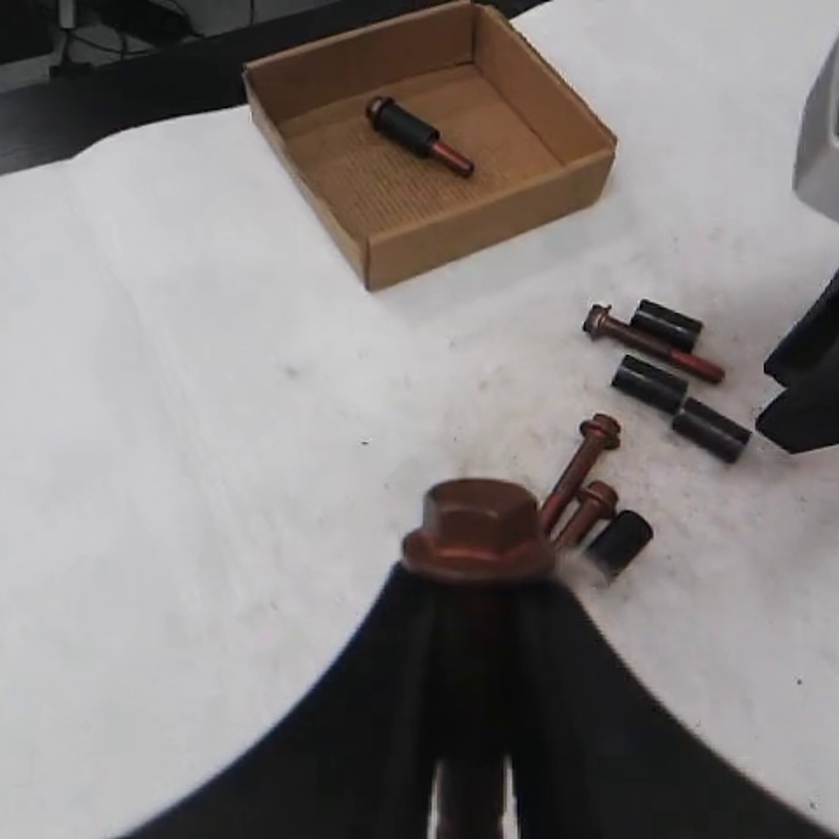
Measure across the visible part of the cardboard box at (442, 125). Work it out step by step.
Physical size ≈ 16.8 cm
Opposite edges: (296, 184), (562, 78)
Apparent size = sqrt((562 - 296)^2 + (184 - 78)^2) = 286 px
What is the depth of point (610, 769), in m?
0.070
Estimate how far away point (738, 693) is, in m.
0.353
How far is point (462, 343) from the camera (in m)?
0.442
